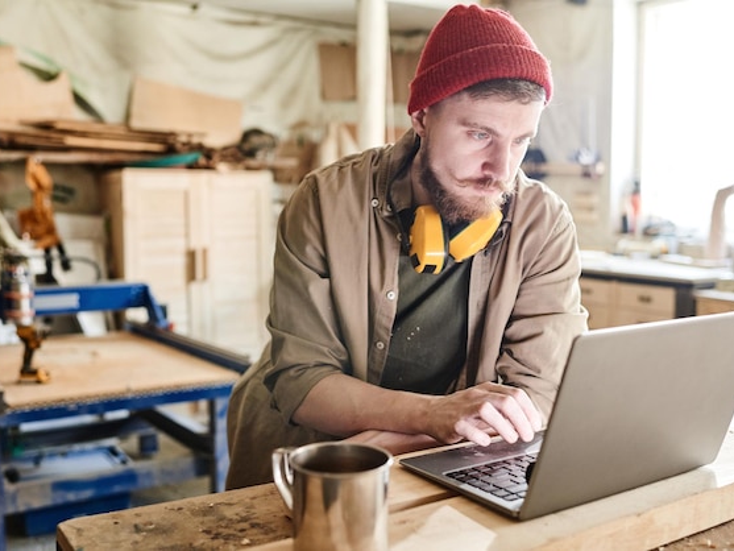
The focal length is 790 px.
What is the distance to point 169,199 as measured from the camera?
501 cm

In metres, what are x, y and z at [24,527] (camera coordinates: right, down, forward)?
(-1.40, 1.03, 3.23)

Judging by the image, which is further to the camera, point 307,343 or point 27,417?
point 27,417

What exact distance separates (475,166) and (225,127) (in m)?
4.50

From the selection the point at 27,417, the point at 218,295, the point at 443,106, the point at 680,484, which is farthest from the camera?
the point at 218,295

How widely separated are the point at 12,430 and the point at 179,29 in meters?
3.28

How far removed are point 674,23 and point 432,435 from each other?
15.4 ft

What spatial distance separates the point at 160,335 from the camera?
10.7 feet

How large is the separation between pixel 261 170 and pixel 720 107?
301cm

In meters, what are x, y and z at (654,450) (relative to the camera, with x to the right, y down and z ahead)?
(0.37, 0.23, 1.03)

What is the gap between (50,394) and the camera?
239 cm

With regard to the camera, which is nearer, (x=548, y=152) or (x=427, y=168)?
(x=427, y=168)

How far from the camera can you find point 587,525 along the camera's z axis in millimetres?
923

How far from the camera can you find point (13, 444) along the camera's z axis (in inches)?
127

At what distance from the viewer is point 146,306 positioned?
3.35 m

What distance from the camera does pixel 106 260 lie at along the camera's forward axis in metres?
5.19

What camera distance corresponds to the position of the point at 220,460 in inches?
112

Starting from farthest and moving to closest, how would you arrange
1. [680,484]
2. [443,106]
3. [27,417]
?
[27,417], [443,106], [680,484]

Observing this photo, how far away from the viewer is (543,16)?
5.70 m

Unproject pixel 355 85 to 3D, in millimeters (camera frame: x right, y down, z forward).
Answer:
(-94, -1514, 6275)

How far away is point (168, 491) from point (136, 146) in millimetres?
2346

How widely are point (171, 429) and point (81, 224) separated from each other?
8.21ft

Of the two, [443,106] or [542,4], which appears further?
[542,4]
